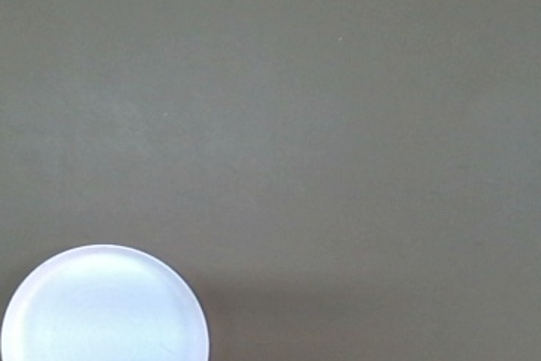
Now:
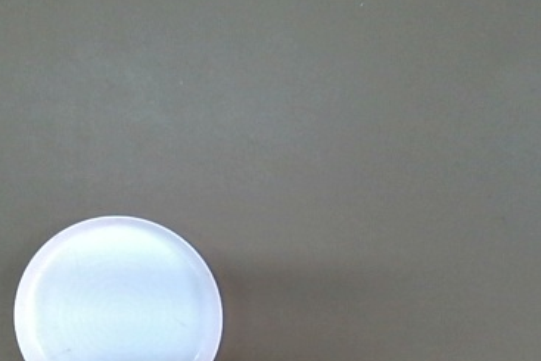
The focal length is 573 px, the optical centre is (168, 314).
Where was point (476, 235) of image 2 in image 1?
[456, 259]
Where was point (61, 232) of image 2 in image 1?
[48, 260]
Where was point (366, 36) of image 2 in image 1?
[344, 68]
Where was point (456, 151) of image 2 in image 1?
[434, 178]
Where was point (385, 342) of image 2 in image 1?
out of view
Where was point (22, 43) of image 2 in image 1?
[9, 76]
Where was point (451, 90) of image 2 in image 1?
[428, 120]
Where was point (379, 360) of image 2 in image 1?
out of view
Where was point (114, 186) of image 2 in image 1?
[100, 215]
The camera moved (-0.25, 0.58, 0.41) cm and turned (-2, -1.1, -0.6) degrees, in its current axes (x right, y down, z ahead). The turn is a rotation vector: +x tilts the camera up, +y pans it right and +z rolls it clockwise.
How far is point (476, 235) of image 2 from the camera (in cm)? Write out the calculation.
Match in image 1: (456, 259)
Lens distortion: small
Corrected for the turn = (456, 259) rotated by (2, 1.1, 0.6) degrees = (472, 241)
Shift in y = 241 − 235 = 6 px, too small to triangulate
Depth ≈ 50.2 cm
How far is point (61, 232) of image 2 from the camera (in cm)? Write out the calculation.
Match in image 1: (48, 260)
Lens distortion: small
Corrected for the turn = (48, 260) rotated by (2, 1.1, 0.6) degrees = (60, 239)
Shift in y = 239 − 232 = 7 px, too small to triangulate
Depth ≈ 48.6 cm
